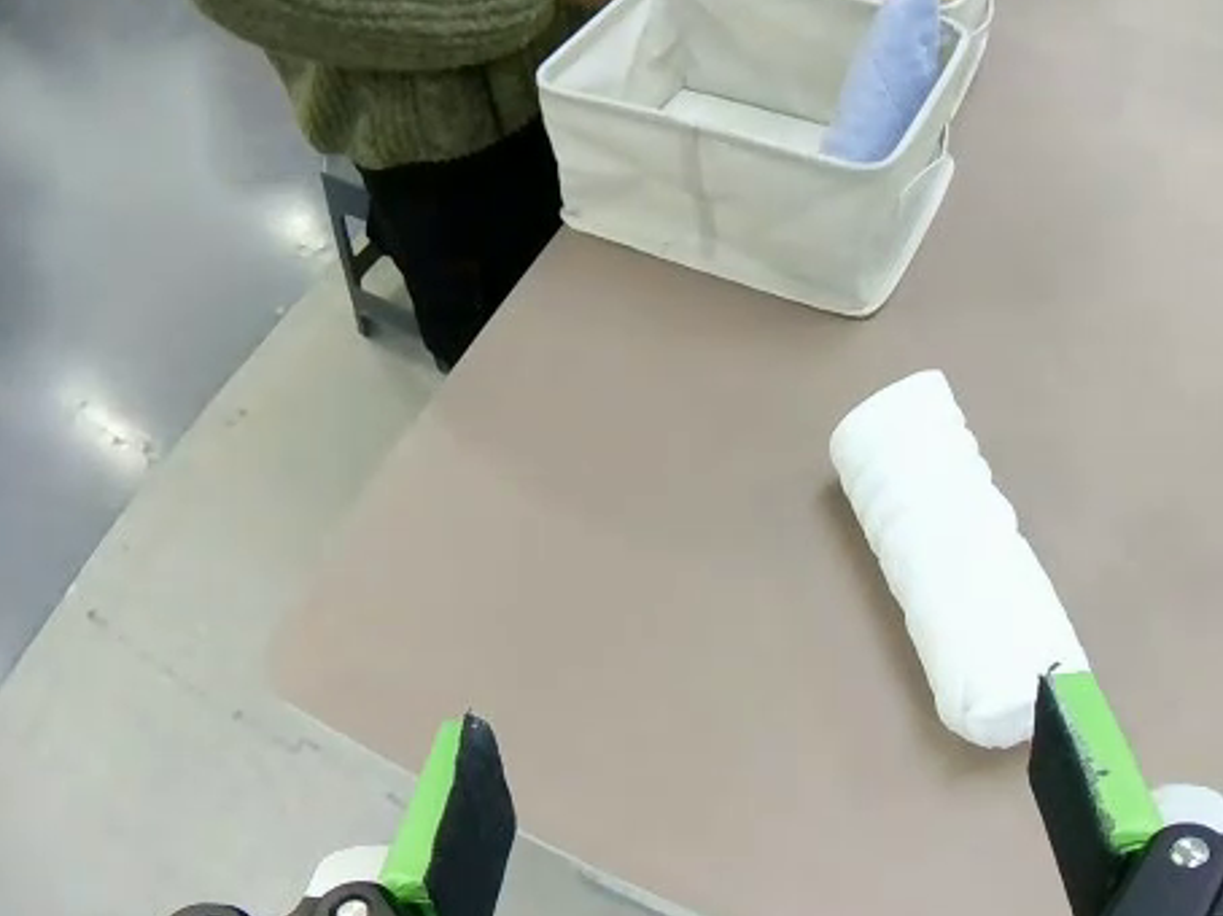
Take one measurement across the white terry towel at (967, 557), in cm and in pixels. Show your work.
Real span ≈ 7.8 cm
Edge pixels: (894, 591), (1019, 534)
Span in the image = √((1019 − 894)² + (591 − 534)²) = 137 px
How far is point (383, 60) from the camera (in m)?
0.67
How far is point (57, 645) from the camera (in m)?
1.56
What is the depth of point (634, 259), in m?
0.76
